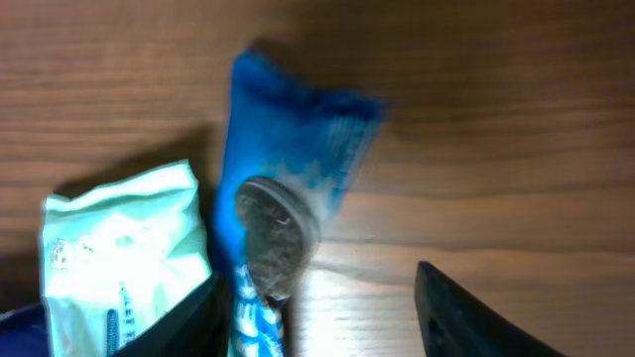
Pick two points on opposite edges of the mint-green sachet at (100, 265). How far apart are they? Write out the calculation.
Actual span ≈ 7.0 cm
Edge pixels: (40, 276), (206, 248)
Span in the image = √((206 − 40)² + (276 − 248)²) = 168 px
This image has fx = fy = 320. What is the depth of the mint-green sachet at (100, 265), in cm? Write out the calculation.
Depth = focal length × actual span ÷ span in the image = 320 × 7.0 ÷ 168 = 13.3 cm
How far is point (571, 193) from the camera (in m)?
0.148
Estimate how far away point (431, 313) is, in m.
0.075
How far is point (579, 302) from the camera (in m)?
0.159
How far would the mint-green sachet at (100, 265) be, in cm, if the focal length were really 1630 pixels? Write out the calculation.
Depth = focal length × actual span ÷ span in the image = 1630 × 7.0 ÷ 168 = 67.9 cm
